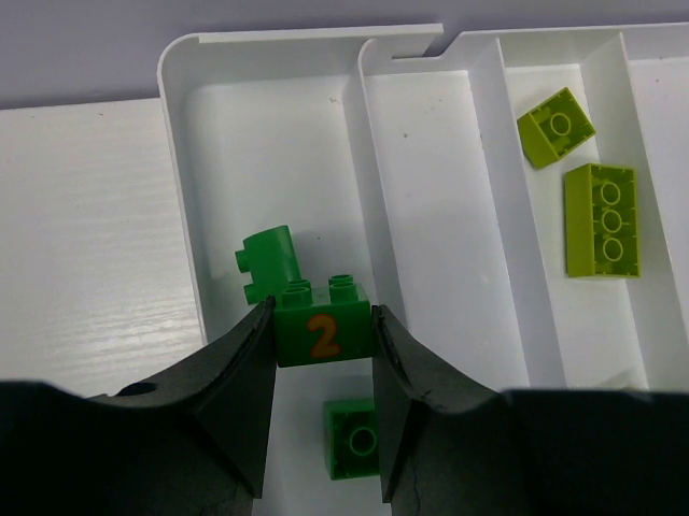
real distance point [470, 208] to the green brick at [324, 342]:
0.145 m
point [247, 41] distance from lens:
0.185 m
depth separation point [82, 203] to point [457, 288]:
0.032 m
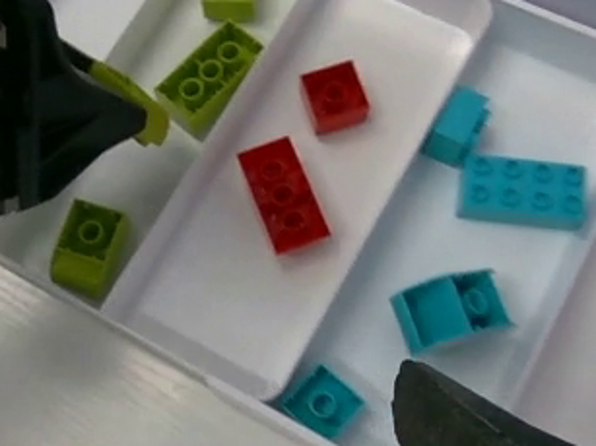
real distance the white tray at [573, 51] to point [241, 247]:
0.218 m
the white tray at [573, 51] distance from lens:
0.461 m
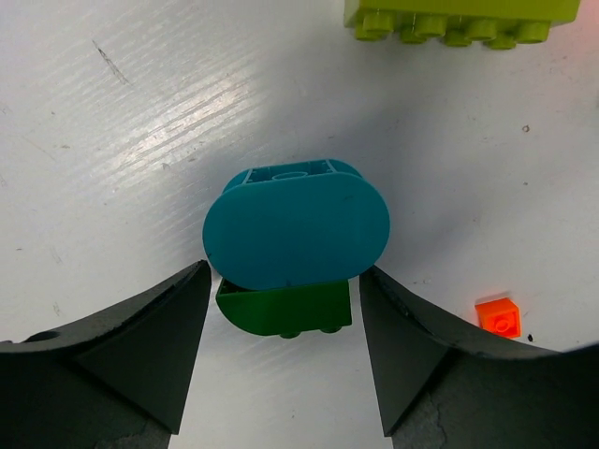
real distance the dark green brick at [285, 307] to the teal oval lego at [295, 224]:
0.031 m
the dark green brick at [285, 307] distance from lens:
0.128 m
